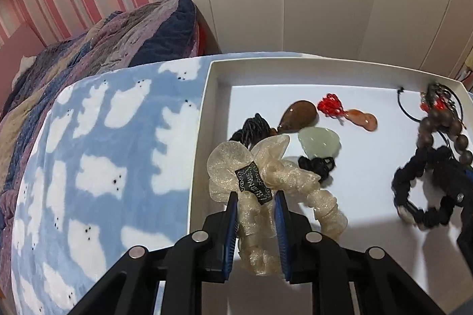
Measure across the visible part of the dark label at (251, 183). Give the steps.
Actual span ≈ 2.4 cm
Endpoints: (242, 168), (263, 203)
Apparent span = √((263 - 242)² + (203 - 168)²) = 41 px
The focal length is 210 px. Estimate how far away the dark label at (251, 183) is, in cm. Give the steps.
Depth = focal length × actual span / apparent span = 210 × 2.4 / 41 = 12.3 cm
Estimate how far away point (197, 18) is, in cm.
79.6
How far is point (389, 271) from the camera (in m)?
0.051
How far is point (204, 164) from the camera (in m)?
0.142
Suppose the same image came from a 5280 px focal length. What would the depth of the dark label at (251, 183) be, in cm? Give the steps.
Depth = focal length × actual span / apparent span = 5280 × 2.4 / 41 = 309.1 cm
